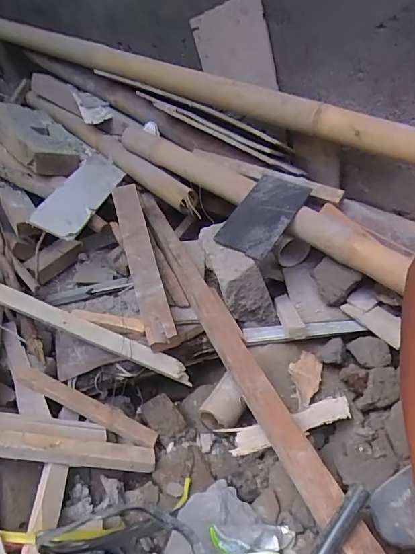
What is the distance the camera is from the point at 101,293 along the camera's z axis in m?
0.906

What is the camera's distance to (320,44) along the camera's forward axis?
85.6 centimetres

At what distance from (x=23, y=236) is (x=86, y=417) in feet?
1.671

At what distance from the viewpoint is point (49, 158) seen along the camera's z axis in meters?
1.057

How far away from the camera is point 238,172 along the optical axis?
3.100 ft

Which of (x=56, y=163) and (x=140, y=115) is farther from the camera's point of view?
(x=140, y=115)

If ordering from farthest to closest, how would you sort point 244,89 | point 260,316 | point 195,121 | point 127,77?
1. point 127,77
2. point 195,121
3. point 244,89
4. point 260,316

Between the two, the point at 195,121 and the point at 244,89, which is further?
the point at 195,121

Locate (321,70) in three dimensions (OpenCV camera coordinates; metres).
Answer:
(0.238, -0.429, 0.877)

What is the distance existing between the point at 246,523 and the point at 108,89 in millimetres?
1179

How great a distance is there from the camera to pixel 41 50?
1.653m

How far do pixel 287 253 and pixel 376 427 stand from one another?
38.3cm

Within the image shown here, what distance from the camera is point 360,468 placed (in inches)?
22.19

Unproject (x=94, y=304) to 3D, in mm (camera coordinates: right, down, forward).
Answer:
(-235, 58, 876)

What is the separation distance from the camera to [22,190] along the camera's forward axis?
3.514 ft

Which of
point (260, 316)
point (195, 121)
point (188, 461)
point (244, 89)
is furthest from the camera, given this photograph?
point (195, 121)

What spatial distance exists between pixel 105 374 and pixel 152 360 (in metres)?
0.095

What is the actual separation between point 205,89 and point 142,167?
0.823ft

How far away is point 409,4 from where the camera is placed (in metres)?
0.728

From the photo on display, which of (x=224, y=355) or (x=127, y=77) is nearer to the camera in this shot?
(x=224, y=355)

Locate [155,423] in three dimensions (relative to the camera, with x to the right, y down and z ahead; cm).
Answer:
(-8.9, 24.9, 72.1)

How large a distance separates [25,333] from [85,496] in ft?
1.017

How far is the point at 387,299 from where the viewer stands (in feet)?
2.514
